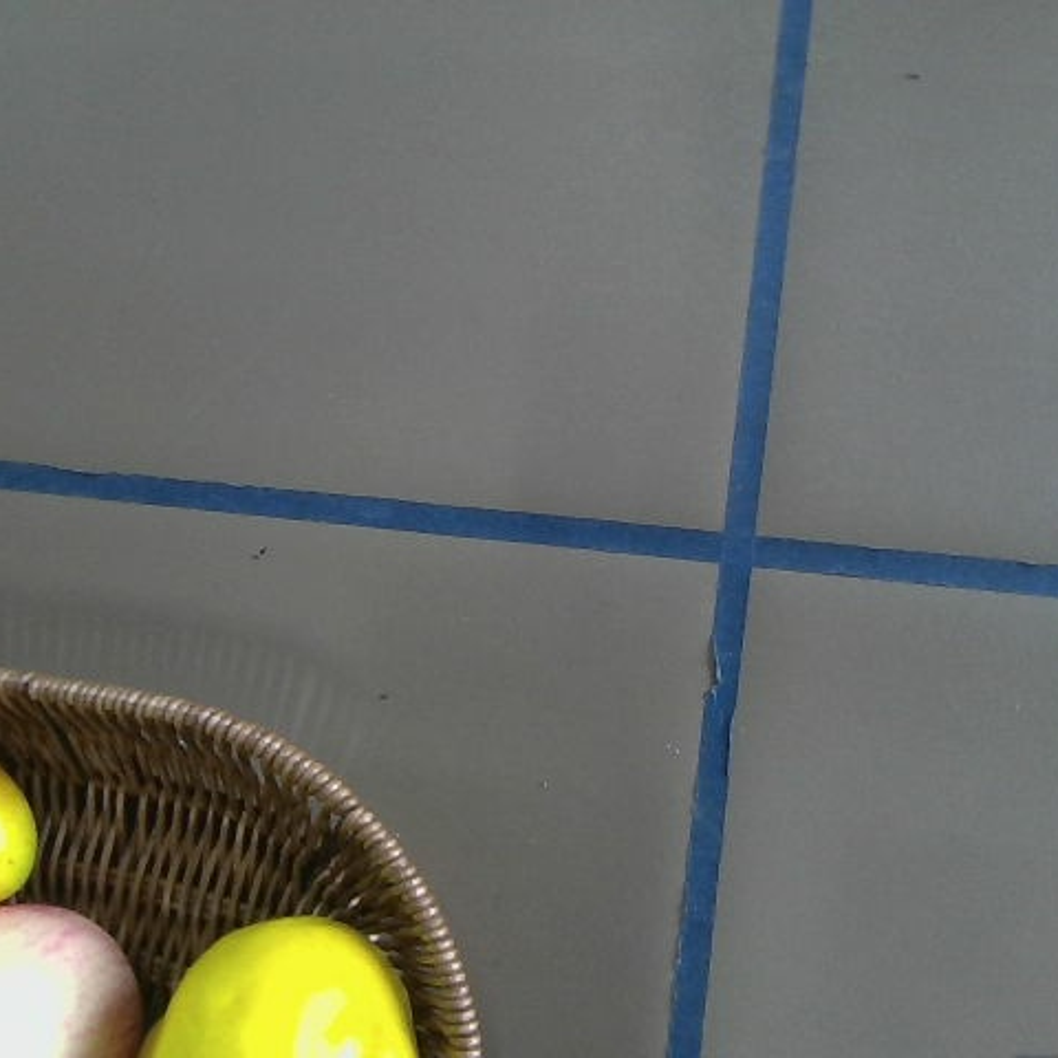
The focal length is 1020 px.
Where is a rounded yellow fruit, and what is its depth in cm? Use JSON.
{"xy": [300, 986], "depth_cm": 26.8}
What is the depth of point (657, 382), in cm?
33.3
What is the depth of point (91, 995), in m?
0.290
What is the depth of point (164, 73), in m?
0.366
